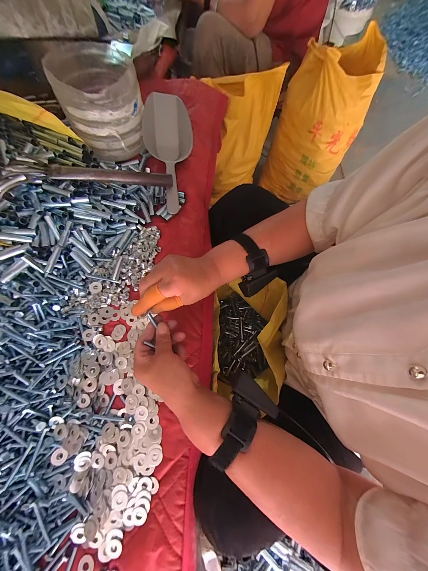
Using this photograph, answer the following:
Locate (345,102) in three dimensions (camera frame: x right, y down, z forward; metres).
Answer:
(0.394, -0.546, 0.621)

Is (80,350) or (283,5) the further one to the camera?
(283,5)

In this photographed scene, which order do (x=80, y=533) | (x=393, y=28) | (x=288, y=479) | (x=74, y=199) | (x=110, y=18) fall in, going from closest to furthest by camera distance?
1. (x=288, y=479)
2. (x=80, y=533)
3. (x=74, y=199)
4. (x=110, y=18)
5. (x=393, y=28)

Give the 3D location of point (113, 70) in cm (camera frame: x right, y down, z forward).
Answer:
(-20.7, -44.4, 43.0)

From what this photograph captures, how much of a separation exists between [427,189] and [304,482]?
30.8cm

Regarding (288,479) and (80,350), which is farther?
(80,350)

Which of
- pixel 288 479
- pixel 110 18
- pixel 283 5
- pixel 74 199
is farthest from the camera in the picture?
pixel 283 5

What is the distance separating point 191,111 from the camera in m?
0.539

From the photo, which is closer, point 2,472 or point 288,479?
point 288,479

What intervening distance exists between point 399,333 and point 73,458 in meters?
0.451

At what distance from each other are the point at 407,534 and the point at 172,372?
0.848 feet

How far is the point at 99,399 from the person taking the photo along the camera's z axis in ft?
1.151

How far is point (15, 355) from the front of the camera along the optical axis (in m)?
0.346

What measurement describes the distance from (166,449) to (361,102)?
1002mm

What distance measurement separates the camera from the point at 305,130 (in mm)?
698

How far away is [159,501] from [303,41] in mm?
1338

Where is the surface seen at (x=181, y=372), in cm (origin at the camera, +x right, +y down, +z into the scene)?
(-4.3, 11.4, 27.3)

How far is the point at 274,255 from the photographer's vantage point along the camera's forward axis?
348 mm

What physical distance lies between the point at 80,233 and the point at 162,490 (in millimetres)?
438

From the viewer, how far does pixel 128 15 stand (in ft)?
1.941

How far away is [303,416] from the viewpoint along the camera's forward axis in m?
0.381

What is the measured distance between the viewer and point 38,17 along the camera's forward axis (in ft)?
1.307

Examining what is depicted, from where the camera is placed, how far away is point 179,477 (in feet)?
0.995
